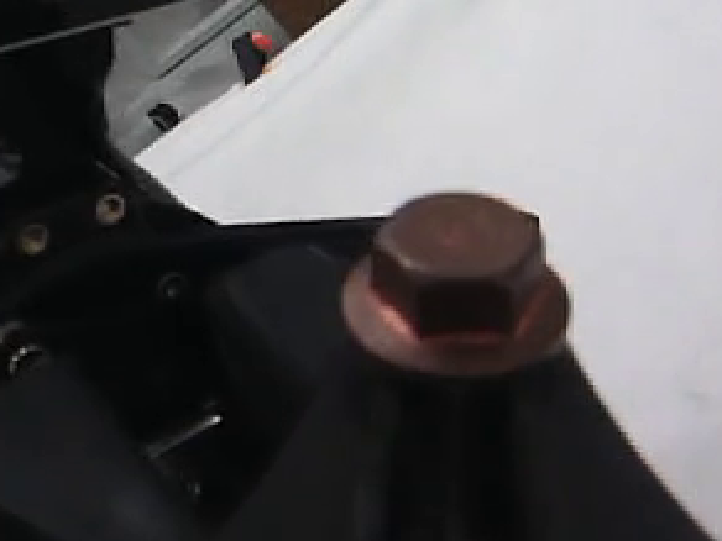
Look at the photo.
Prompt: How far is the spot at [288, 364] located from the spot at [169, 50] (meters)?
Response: 3.048 m

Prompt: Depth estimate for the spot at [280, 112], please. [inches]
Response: 24.5 in

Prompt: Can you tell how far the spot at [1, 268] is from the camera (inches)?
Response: 7.0 in

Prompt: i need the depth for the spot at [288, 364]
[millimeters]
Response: 148 mm

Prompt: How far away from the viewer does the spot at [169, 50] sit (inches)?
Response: 122.2 in

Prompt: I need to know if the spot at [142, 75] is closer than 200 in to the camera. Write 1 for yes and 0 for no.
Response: 1

